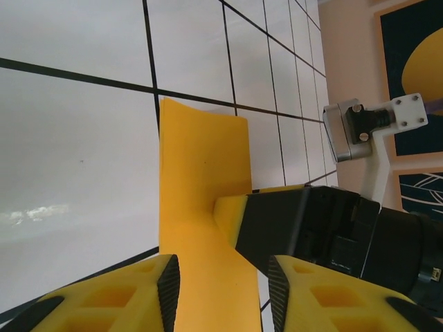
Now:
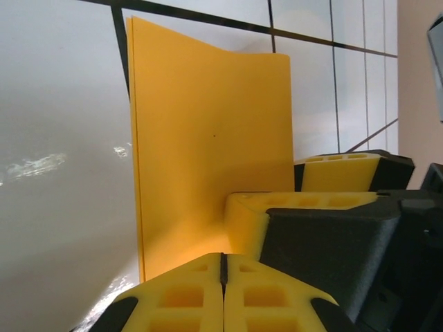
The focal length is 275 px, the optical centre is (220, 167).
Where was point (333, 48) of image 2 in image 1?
[277, 116]
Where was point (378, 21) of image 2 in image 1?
[311, 98]
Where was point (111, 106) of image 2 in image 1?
[151, 143]
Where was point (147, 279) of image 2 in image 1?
[163, 244]
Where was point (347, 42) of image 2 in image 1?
[288, 113]
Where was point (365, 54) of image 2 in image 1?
[302, 121]
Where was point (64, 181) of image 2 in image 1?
[129, 178]
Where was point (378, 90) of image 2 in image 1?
[316, 147]
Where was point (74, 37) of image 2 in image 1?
[138, 108]
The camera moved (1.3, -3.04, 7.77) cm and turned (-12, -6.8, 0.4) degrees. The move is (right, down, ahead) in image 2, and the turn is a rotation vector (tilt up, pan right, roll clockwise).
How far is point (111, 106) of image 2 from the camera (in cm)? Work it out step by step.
Match in image 1: (151, 143)
Lens distortion: small
Corrected for the turn = (151, 143) rotated by (12, 6.8, -0.4) degrees = (182, 85)
Shift in x = 182 - 111 = 71 px
Pixels from centre = 182 - 220 = -38 px
Depth = (focal length * move right - pixels from centre * move ahead) / shift = (275 * 1.3 - (-38) * 7.77) / 71 = (357.5 - (-295.26)) / 71 = 652.76 / 71 = 9.2 cm
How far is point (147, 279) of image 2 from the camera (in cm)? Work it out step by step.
Match in image 1: (163, 244)
Lens distortion: small
Corrected for the turn = (163, 244) rotated by (12, 6.8, -0.4) degrees = (198, 184)
Shift in y = 184 - 279 = -95 px
Pixels from centre = 184 - 167 = 17 px
Depth = (focal length * move down - pixels from centre * move ahead) / shift = (275 * (-3.04) - 17 * 7.77) / (-95) = (-836 - 132.09) / (-95) = -968.09 / (-95) = 10.2 cm
